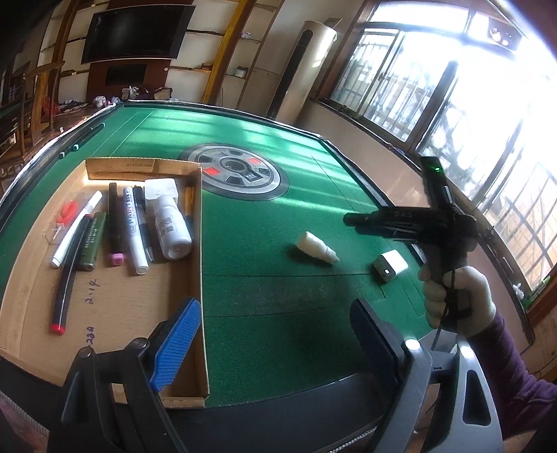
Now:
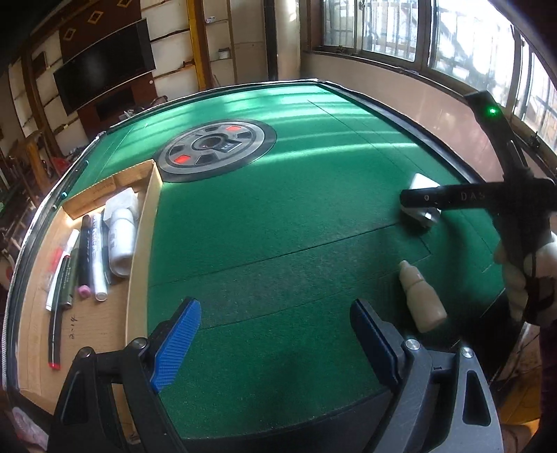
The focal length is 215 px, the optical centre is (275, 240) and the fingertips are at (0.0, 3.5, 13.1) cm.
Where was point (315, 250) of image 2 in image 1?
[316, 278]
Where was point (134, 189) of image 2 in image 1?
[175, 181]
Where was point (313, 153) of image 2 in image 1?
[315, 207]
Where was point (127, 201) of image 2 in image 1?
[171, 191]
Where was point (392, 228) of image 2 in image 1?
[364, 276]
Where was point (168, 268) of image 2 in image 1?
[211, 264]
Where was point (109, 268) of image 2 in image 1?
[159, 247]
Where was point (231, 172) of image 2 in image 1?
[256, 201]
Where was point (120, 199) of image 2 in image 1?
[164, 186]
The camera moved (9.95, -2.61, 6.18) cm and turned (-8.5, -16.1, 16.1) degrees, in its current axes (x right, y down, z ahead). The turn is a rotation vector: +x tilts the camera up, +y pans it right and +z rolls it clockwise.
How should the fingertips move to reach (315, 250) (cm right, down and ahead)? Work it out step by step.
Match in image 1: (316, 278)
Lens distortion: small
Without the rotation = (316, 278) rotated by (8.5, 16.1, -16.1) degrees = (388, 225)
Parallax in x = 388 − 315 = 73 px
Pixels from centre = 388 − 275 = 113 px
Depth = (focal length × move right − pixels from centre × move ahead) / parallax = (215 × 9.95 − 113 × 6.18) / 73 = (2139.25 − 698.34) / 73 = 1440.91 / 73 = 19.7 cm
Right of the camera = (x − centre x) × depth / focal length = (315 − 275) × 19.7 / 215 = 3.7 cm
Down from the camera = (y − centre y) × depth / focal length = (250 − 240) × 19.7 / 215 = 0.9 cm
From the fingertips = (right, down, depth) − fingertips = (3.7, 0.9, 19.7) − (0.0, 3.5, 13.1) = (3.7, -2.6, 6.6) cm
Between the fingers? no
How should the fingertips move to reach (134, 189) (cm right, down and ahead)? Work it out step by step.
Match in image 1: (175, 181)
Lens distortion: too large to triangulate
Estimated depth ≈ 25.2 cm
Right of the camera ≈ -20.1 cm
Down from the camera ≈ -7.4 cm
From the fingertips = (right, down, depth) − fingertips = (-20.1, -7.4, 25.2) − (0.0, 3.5, 13.1) = (-20.1, -10.9, 12.1) cm
Between the fingers? no
